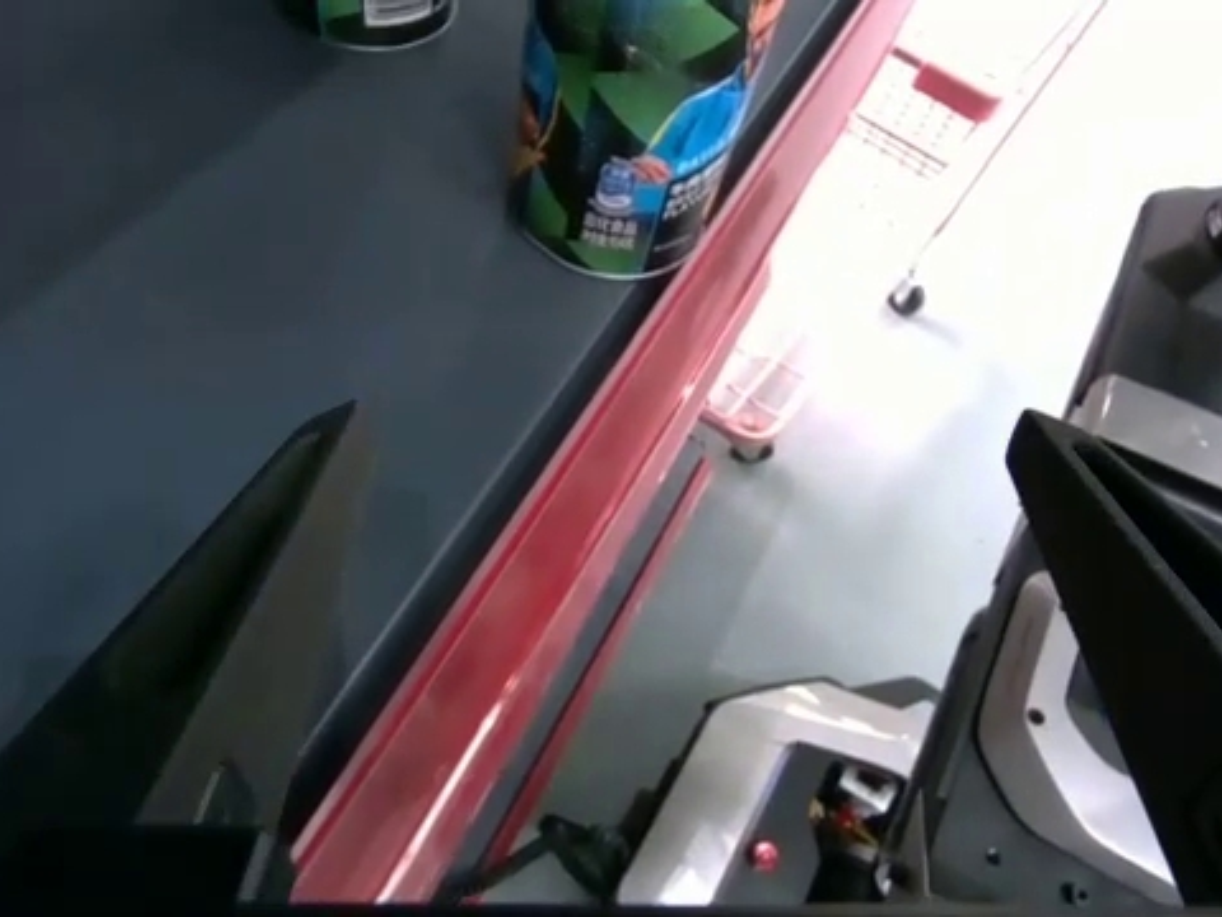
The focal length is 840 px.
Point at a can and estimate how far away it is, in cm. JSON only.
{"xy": [637, 64], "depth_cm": 21.6}
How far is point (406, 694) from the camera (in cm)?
19.7
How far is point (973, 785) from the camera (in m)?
0.373
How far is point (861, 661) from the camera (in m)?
1.267
